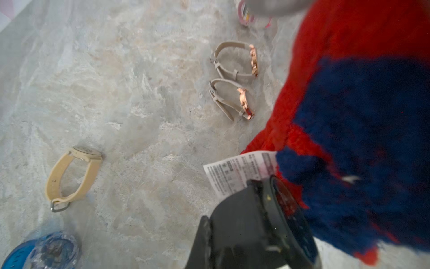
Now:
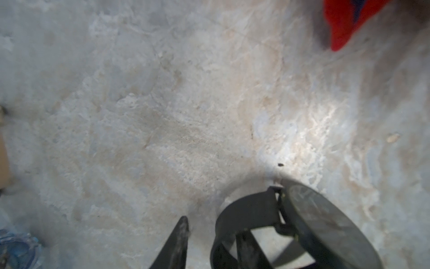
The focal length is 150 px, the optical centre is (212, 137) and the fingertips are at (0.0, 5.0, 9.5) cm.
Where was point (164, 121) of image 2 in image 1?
[184, 168]
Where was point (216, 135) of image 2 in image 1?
[209, 178]
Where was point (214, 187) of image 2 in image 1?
[205, 207]
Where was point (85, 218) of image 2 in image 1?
[120, 226]
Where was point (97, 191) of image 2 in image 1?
[135, 207]
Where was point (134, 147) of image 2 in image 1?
[166, 181]
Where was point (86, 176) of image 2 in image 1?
[132, 196]
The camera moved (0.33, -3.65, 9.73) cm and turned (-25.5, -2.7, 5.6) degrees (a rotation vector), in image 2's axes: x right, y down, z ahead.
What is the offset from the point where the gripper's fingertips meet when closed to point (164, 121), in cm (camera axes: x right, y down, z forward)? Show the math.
Match in image 1: (184, 168)
Lens distortion: small
Corrected for the turn = (184, 168) rotated by (25.5, 2.7, -5.6) degrees = (191, 102)
Disparity in x = 191 - 164 = 27 px
Pixels from centre = 191 - 212 = -21 px
Depth = (focal length * move right - pixels from centre * move ahead) / disparity = (150 * 0.33 - (-21) * 9.73) / 27 = (49.5 - (-204.33)) / 27 = 253.83 / 27 = 9.4 cm
Right of the camera = (x - centre x) * depth / focal length = (164 - 212) * 9.4 / 150 = -3.0 cm
Down from the camera = (y - centre y) * depth / focal length = (121 - 137) * 9.4 / 150 = -1.0 cm
Offset = (right, down, depth) - fingertips = (-3.0, -1.0, 9.4) - (0.0, 5.0, 9.5) = (-3.0, -6.0, -0.1) cm
If I closed now, would that point be between the fingertips? no
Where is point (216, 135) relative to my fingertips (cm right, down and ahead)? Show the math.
Match in image 1: (209, 178)
Lens distortion: small, but non-square pixels can throw off triangulation
Depth ≈ 8.8 cm
Right of the camera = (x - centre x) * depth / focal length = (216 - 212) * 8.8 / 150 = 0.2 cm
Down from the camera = (y - centre y) * depth / focal length = (135 - 137) * 8.8 / 150 = -0.1 cm
Offset = (right, down, depth) - fingertips = (0.2, -0.1, 8.8) - (0.0, 5.0, 9.5) = (0.2, -5.1, -0.7) cm
If I closed now, would that point be between the fingertips? no
